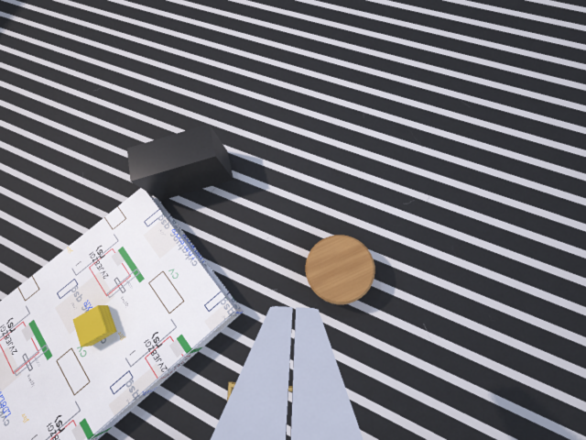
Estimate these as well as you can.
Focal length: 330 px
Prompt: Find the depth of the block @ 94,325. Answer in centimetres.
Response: 22 centimetres

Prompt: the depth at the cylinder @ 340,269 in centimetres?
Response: 21 centimetres

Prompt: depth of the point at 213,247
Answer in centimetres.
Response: 25 centimetres

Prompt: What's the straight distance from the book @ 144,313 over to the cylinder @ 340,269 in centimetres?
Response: 14 centimetres

